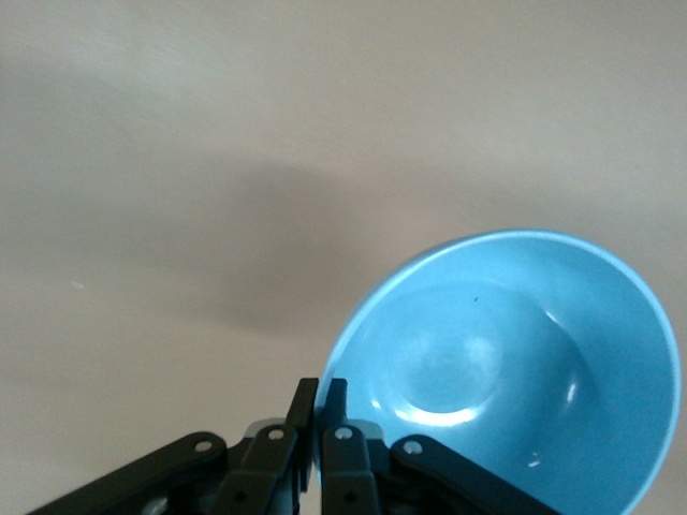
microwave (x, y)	Not in this picture
